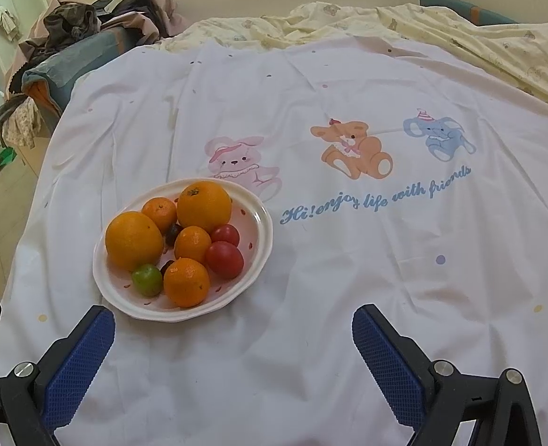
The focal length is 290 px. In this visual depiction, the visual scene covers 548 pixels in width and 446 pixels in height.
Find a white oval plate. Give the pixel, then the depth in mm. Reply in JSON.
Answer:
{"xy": [261, 242], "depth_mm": 288}

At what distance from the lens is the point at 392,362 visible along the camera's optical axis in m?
0.08

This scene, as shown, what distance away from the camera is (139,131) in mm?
464

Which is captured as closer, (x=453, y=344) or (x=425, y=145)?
(x=453, y=344)

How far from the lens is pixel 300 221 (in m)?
0.31

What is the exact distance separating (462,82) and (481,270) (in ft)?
1.73

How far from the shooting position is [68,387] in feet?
0.20

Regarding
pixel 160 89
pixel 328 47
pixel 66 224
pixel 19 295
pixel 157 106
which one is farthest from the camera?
pixel 328 47

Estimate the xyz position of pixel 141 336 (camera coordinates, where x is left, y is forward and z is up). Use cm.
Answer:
(12.0, 23.5, -10.6)

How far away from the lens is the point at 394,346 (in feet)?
0.27

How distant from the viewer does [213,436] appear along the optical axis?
0.558 feet

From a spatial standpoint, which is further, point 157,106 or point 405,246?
point 157,106

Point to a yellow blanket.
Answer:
(528, 53)

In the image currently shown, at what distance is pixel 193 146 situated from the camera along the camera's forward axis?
0.43m

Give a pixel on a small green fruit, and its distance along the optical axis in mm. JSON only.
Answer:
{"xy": [147, 280], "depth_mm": 255}

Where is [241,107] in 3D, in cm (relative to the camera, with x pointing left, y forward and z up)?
(5.4, 49.5, 20.8)

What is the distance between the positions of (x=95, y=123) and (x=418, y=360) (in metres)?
0.60

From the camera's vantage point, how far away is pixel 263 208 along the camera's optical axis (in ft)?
1.03

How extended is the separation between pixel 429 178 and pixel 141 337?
375mm

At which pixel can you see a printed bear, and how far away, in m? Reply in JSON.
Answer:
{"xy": [353, 144], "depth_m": 0.393}

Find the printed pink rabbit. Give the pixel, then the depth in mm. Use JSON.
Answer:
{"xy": [240, 161], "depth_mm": 392}

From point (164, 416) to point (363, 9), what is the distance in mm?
1398
